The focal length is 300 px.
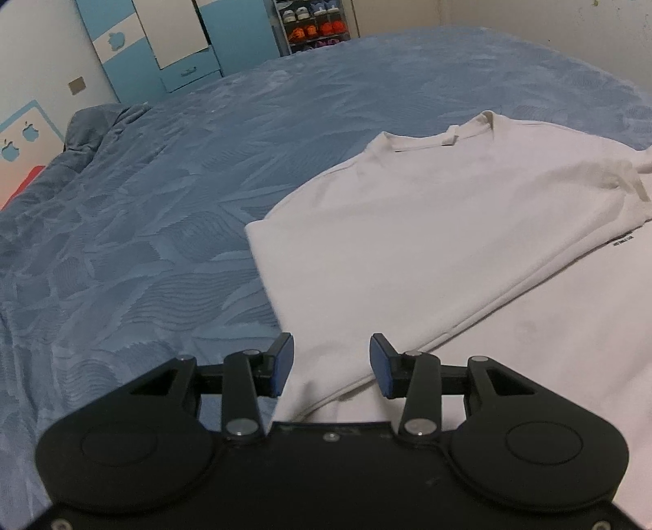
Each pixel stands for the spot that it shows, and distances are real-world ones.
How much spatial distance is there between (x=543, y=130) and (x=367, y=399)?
0.387 meters

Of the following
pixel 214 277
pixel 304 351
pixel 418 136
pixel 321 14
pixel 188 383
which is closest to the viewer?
pixel 188 383

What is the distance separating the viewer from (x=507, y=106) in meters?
0.371

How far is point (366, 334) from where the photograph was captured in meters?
0.203

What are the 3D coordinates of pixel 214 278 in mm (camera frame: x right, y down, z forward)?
(-119, 8, 284)

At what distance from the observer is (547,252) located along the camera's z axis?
8.04 inches

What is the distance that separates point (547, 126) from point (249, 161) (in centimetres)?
42.9

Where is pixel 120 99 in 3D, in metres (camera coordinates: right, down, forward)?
(-1.377, -1.091, 1.354)

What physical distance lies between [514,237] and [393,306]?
0.120 m

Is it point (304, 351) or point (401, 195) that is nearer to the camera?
point (304, 351)

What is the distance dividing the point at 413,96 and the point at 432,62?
214 millimetres

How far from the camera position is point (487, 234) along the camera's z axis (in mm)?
233

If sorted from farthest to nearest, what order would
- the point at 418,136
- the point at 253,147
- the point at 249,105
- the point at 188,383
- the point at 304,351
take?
the point at 249,105 → the point at 253,147 → the point at 418,136 → the point at 304,351 → the point at 188,383

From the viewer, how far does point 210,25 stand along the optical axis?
4.015 ft

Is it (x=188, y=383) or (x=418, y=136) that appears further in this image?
(x=418, y=136)

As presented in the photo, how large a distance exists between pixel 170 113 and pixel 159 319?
0.770 meters

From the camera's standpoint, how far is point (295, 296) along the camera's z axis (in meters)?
0.238

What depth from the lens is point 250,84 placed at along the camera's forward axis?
722mm

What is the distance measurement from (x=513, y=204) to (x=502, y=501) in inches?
10.63

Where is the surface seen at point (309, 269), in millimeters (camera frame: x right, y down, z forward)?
(-22, 0, 252)

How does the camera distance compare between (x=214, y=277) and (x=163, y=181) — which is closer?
(x=214, y=277)

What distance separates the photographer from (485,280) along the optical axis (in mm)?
206

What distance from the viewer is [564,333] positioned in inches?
6.43
